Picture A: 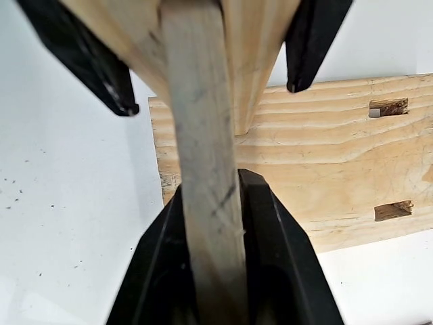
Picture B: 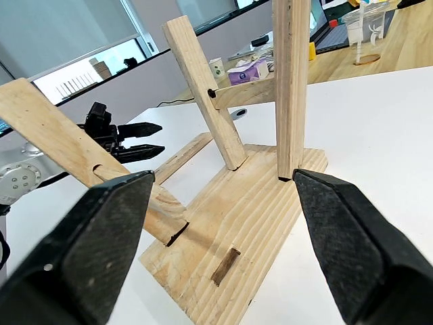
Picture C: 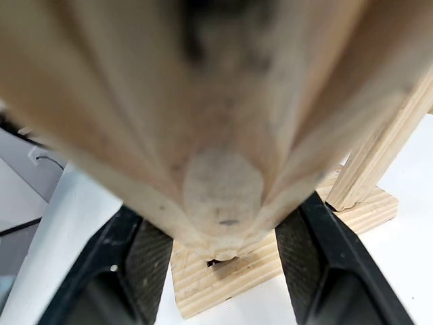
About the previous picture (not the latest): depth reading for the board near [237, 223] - 0.24 m.
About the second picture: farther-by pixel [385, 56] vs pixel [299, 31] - 0.32 m.
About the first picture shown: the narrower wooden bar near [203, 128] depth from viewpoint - 0.05 m.
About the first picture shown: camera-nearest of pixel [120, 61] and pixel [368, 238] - Pixel [120, 61].
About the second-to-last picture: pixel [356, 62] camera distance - 0.52 m.
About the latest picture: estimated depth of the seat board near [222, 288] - 0.17 m.
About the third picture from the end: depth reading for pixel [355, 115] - 0.14 m.
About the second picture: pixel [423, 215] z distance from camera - 0.18 m.
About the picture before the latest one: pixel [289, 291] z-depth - 0.18 m.
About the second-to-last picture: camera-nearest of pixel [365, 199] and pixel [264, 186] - Pixel [365, 199].
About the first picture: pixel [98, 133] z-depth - 0.16 m.
